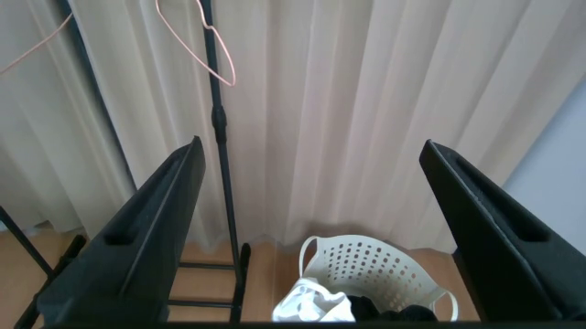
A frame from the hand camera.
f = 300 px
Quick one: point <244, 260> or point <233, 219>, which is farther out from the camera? Point <244, 260>
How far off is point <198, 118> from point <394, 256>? 82.3cm
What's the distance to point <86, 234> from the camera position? 138.2cm
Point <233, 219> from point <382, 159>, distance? 54.4cm
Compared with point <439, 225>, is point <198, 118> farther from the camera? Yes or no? No
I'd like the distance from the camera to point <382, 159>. 104.7cm
